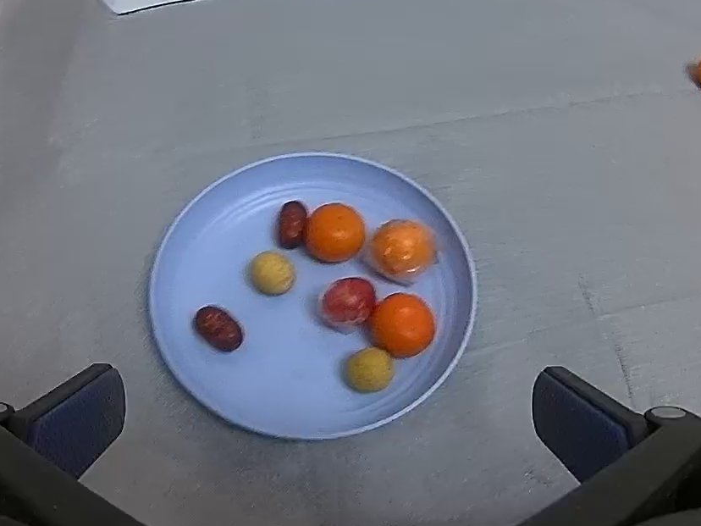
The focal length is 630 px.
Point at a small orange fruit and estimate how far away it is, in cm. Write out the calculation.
Location: (400, 320)
Edges: (375, 307), (430, 342)
Size in pixels = sqrt((430 - 375)^2 + (342 - 307)^2) = 65 px
Physical size ≈ 3.8 cm
Depth = focal length * physical size / size in pixels = 630 * 3.8 / 65 = 36.8 cm
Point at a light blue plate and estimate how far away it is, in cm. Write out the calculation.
Location: (278, 385)
Edges: (149, 296), (476, 296)
Size in pixels = 476 - 149 = 327 px
Physical size ≈ 19.5 cm
Depth = focal length * physical size / size in pixels = 630 * 19.5 / 327 = 37.6 cm
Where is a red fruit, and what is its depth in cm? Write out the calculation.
Location: (349, 301)
Edges: (319, 303), (375, 303)
Size in pixels = 375 - 319 = 56 px
Physical size ≈ 3.2 cm
Depth = focal length * physical size / size in pixels = 630 * 3.2 / 56 = 36.0 cm
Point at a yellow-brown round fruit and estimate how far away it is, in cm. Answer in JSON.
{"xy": [367, 370], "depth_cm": 34.5}
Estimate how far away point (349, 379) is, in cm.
35.0
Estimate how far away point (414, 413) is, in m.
0.347
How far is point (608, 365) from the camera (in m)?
0.354
